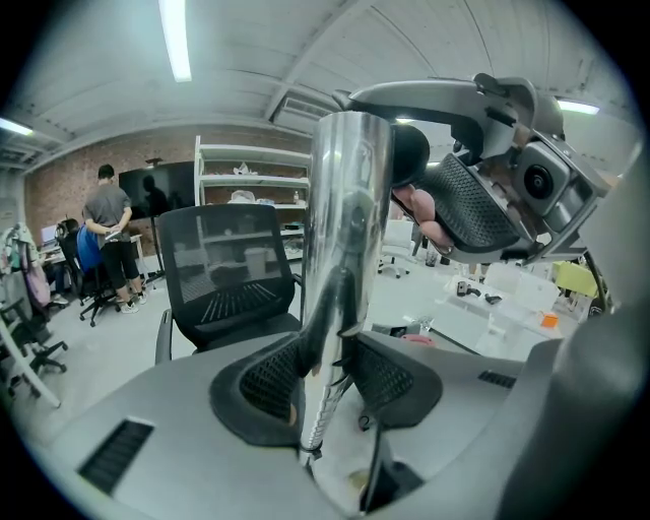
In the actual world, point column 224, row 181 is how far from point column 272, row 154, in cm?
87 centimetres

In the actual world, point column 239, row 166 is how far from point column 188, row 308, in cm?
280 centimetres

In the actual world, point column 431, row 258 is how far from point column 258, row 185, in cm?
409 centimetres

